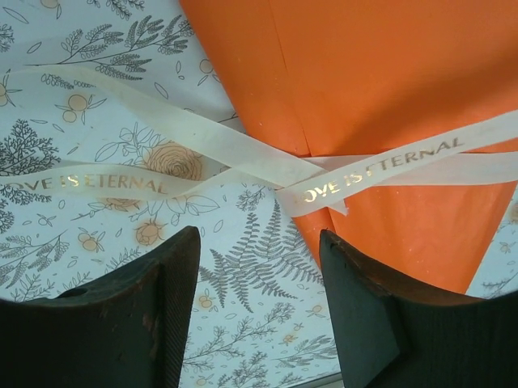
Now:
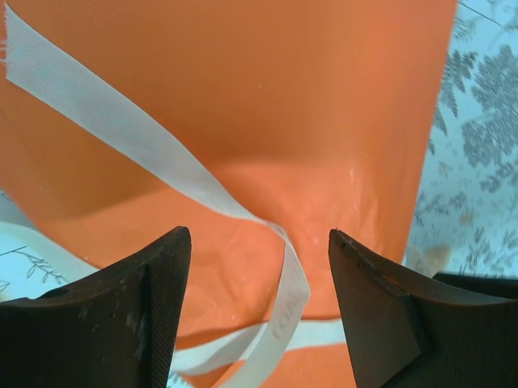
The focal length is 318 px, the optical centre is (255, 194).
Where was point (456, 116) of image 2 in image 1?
out of view
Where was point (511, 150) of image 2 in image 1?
out of view
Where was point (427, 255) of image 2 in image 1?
out of view
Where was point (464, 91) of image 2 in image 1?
out of view
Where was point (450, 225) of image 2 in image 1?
out of view
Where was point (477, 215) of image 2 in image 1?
out of view
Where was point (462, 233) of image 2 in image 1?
out of view
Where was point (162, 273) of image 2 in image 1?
on the gripper
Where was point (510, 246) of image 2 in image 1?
out of view
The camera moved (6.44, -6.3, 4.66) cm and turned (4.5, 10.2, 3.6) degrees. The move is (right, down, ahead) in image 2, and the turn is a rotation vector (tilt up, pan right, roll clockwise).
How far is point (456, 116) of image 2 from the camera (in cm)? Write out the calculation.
In image 1: out of view, so can't triangulate
Estimated depth ≈ 27.3 cm
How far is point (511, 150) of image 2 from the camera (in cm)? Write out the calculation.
In image 1: out of view, so can't triangulate
Estimated depth ≈ 30.9 cm
